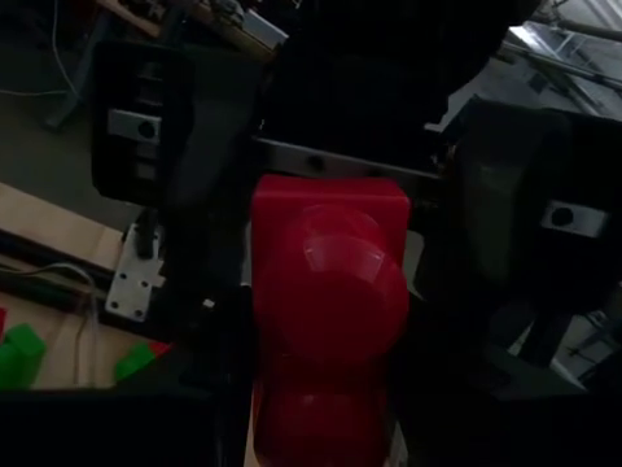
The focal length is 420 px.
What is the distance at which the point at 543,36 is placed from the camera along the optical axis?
15.310 ft

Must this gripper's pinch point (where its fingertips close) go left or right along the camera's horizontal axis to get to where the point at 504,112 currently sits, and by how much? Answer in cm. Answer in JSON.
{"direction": "right", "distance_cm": 4.9}

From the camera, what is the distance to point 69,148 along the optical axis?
7.042ft

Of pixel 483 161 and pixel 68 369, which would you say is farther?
pixel 68 369

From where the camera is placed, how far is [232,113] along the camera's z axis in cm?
11.0

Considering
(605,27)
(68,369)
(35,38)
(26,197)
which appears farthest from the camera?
(605,27)

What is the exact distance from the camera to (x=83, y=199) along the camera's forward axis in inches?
75.13

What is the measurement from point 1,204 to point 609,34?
5337mm

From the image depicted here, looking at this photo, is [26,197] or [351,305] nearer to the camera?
[351,305]

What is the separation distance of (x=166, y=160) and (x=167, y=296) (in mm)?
448

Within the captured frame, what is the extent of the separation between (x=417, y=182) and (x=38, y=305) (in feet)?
1.561

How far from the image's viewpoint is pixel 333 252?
0.073 metres

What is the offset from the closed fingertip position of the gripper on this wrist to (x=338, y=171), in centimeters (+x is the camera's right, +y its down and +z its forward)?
(0.6, -4.0, 3.1)

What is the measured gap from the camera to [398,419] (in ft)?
0.298

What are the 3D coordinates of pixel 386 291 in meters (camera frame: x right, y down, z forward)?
(0.013, 0.010, 0.074)

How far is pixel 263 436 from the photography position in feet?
0.271

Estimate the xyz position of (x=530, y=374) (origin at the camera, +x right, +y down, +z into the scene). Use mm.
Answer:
(33, 21, 66)

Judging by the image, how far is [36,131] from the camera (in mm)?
2082

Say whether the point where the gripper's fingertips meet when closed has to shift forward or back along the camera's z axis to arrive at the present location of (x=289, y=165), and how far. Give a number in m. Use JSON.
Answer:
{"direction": "forward", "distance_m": 0.030}

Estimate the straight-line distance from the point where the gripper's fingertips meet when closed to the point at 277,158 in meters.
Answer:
0.056

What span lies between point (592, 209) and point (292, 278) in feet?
0.375

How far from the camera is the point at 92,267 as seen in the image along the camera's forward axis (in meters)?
0.521

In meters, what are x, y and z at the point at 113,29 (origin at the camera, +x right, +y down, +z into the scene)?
(-1.196, -1.234, 2.459)

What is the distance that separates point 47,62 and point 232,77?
10.984 feet

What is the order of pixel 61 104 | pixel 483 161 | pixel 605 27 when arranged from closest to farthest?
pixel 483 161 → pixel 61 104 → pixel 605 27

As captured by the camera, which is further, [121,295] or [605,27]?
[605,27]

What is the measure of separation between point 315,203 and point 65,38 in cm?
339.7
